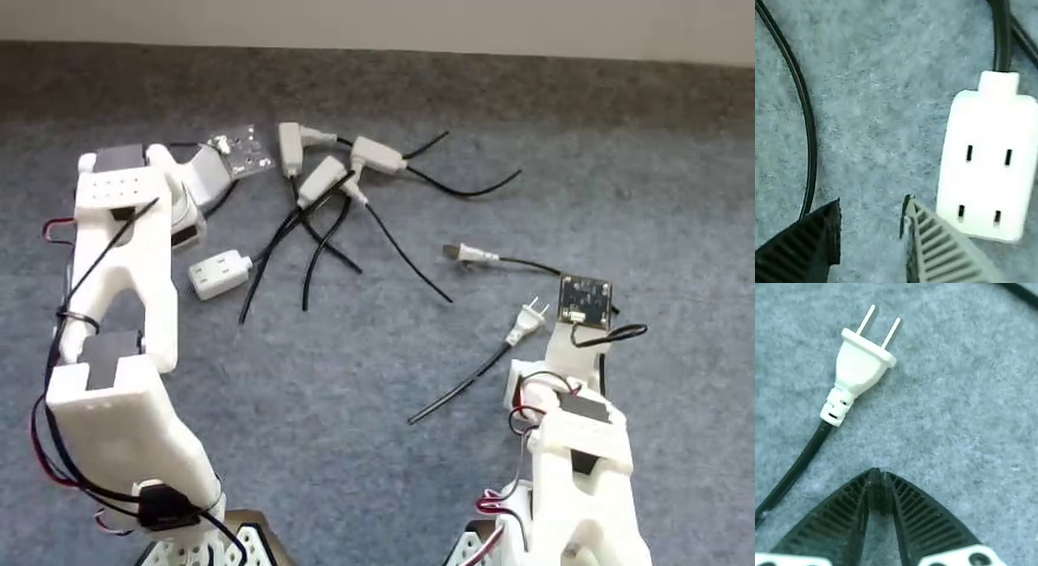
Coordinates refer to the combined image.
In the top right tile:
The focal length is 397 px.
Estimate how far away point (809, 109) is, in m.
0.16
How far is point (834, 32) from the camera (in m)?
0.15
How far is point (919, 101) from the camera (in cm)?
14.9
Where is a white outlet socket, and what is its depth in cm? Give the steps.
Location: (989, 164)
Edges: (976, 236), (1004, 72)
Size in pixels = √((1004 - 976)² + (236 - 72)²) = 166 px
Physical size ≈ 5.4 cm
Depth = focal length × physical size / size in pixels = 397 × 5.4 / 166 = 12.9 cm
